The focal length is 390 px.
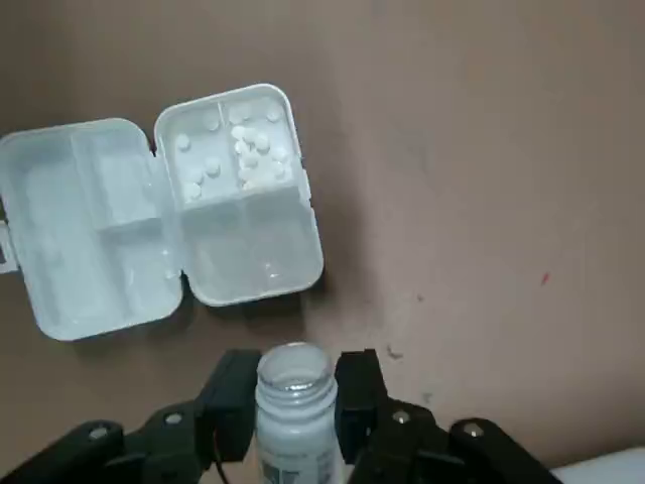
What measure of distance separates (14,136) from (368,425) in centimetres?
21.7

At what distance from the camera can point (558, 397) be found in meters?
0.24

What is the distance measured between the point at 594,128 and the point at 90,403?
0.34m

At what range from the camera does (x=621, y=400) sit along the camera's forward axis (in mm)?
246

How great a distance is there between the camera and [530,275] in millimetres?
236

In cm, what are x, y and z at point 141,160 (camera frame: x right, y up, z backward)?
(-9.8, 4.5, -20.7)

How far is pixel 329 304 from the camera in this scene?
0.23 m

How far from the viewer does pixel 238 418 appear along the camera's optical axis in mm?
109

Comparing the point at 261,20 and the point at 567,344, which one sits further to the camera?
the point at 567,344

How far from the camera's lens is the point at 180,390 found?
0.768 feet

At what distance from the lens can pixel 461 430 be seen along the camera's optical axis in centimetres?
9.6

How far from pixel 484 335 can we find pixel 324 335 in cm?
9.9

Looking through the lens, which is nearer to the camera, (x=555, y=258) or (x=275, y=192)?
(x=275, y=192)

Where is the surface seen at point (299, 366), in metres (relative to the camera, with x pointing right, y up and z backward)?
(-0.008, -0.039, -0.126)

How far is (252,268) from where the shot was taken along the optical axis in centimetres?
21.1

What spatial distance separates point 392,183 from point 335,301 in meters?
0.08

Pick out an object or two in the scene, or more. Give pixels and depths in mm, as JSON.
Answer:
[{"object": "small white bottle", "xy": [294, 381], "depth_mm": 119}]
